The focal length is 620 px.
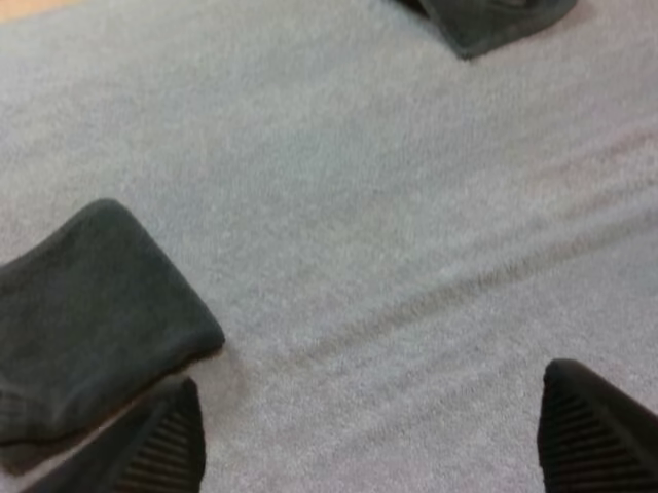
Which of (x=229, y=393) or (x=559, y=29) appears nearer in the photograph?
(x=229, y=393)

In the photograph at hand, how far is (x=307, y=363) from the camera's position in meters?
0.40

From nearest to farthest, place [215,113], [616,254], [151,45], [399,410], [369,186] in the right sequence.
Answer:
[399,410]
[616,254]
[369,186]
[215,113]
[151,45]

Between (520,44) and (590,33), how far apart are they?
68mm

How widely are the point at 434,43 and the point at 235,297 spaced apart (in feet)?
1.06

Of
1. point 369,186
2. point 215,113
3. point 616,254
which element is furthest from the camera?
point 215,113

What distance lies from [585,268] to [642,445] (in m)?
0.38

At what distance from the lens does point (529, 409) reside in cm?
37.5

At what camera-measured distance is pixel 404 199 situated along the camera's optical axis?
0.48 m

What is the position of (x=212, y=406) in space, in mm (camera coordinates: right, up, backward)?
(-80, -91, -386)

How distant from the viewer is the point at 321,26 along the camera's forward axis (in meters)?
0.62

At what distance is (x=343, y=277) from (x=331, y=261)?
0.057 ft

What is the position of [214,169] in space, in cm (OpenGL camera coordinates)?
(-10.5, 7.2, -50.9)

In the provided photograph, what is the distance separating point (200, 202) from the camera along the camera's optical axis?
48.8 cm

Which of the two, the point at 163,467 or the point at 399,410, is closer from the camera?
the point at 163,467

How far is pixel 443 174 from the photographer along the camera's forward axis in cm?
49.5

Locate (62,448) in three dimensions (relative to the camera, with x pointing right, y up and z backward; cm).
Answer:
(-16.6, -11.3, -37.4)

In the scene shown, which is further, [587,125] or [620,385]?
[587,125]

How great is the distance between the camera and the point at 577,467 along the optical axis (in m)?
0.09

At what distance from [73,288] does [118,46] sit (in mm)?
300

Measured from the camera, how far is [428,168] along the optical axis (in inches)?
19.63

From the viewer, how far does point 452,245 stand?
452mm

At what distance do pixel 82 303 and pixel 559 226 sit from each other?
13.22 inches
